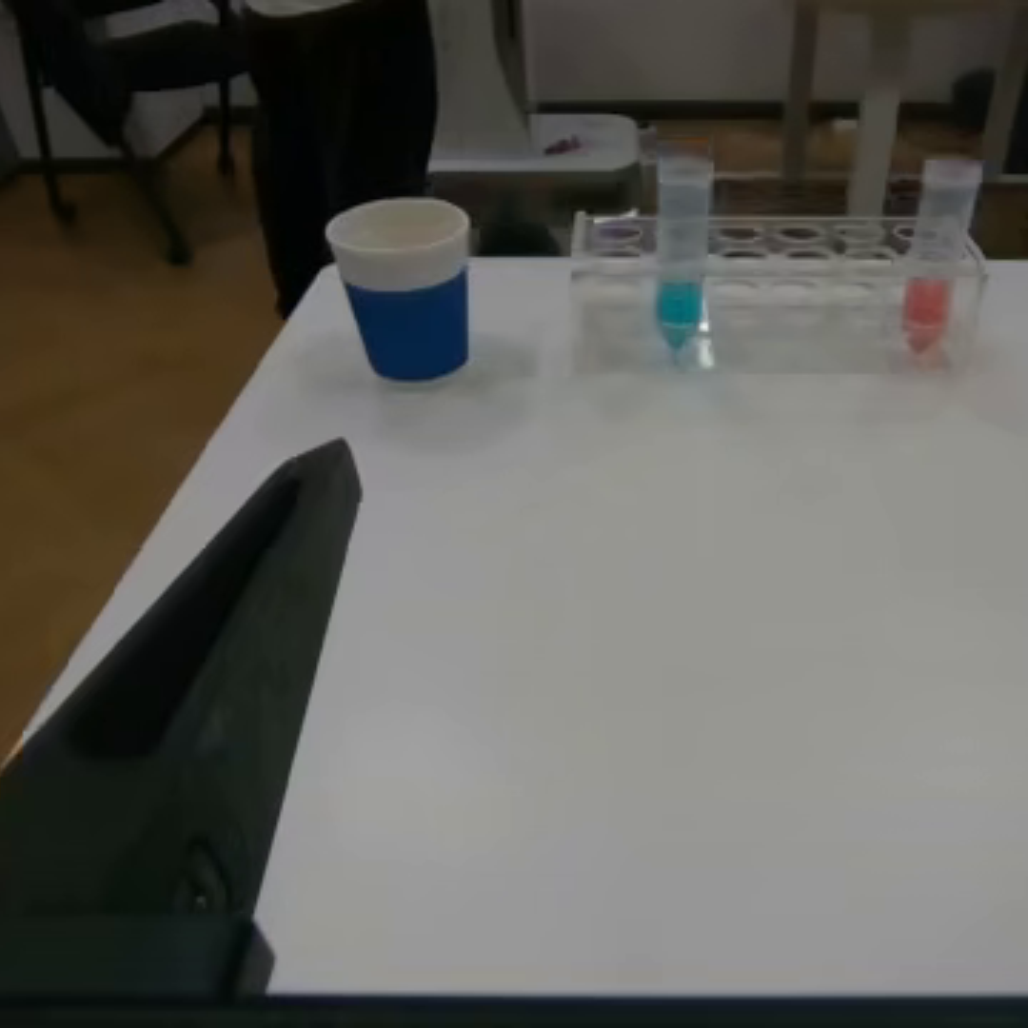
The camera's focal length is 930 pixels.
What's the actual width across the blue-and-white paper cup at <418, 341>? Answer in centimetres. 6 cm.
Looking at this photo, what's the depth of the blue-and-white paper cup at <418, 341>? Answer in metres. 0.53 m.
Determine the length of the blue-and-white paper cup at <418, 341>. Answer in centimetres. 10 cm.
